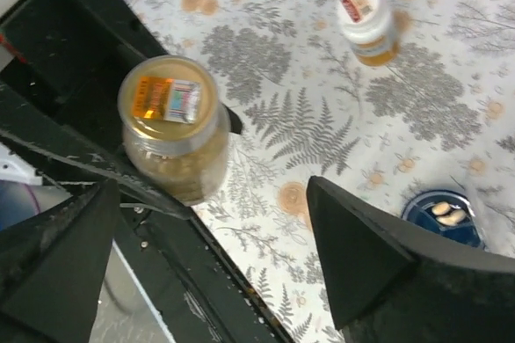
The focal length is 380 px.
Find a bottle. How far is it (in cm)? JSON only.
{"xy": [365, 11], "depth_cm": 35.2}
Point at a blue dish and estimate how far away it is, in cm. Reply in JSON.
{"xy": [463, 229], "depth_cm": 35.5}
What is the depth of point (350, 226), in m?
0.10
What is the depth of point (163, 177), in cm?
17.1
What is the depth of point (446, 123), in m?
0.39
